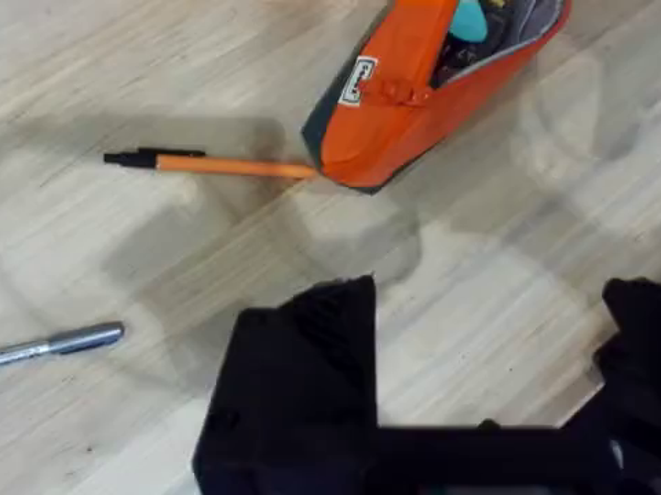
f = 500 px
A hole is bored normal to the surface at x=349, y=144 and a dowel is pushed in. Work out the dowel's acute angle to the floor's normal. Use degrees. 56°
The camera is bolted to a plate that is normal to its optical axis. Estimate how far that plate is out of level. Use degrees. 17°
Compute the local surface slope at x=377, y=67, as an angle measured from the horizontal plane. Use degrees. 63°
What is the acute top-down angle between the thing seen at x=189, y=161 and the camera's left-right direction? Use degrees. 2°
